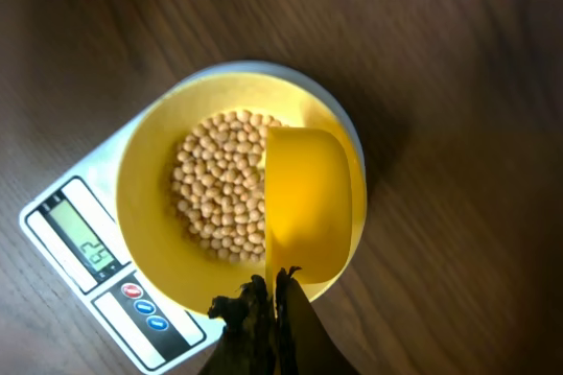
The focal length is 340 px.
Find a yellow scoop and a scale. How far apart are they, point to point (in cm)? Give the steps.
Yellow scoop: at (307, 182), depth: about 11.1 cm
Scale: at (161, 332), depth: about 23.6 cm
Offset in the image plane: about 13.4 cm
Depth offset = 23.6 - 11.1 = 12.5 cm
Distance = sqrt(offset in the image plane^2 + depth offset^2) = sqrt(13.4^2 + 12.5^2) = 18.3 cm
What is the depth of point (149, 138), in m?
0.16
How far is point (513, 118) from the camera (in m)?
0.24
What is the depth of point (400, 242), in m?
0.25
